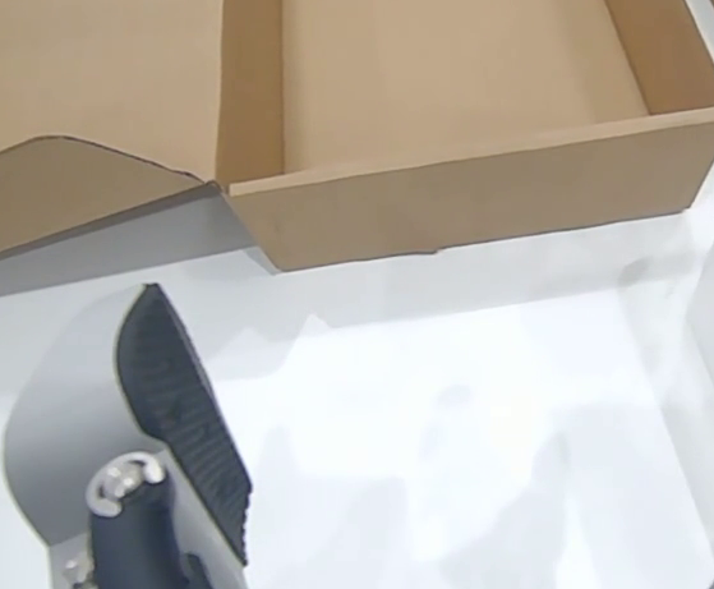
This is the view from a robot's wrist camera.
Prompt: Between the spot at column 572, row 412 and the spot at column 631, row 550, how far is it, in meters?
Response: About 0.059 m.

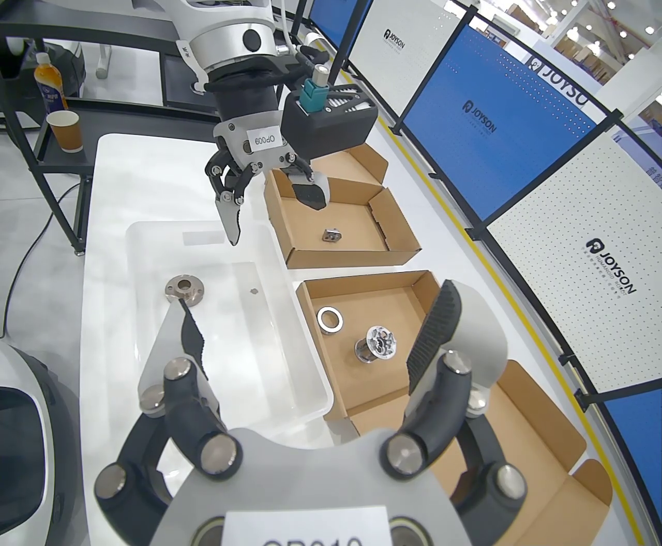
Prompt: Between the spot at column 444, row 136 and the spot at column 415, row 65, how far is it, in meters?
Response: About 0.398 m.

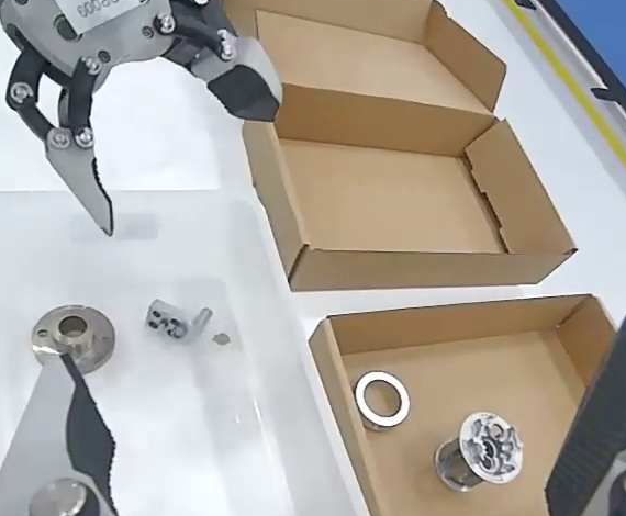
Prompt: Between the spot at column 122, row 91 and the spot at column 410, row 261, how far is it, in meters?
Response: About 0.326 m.

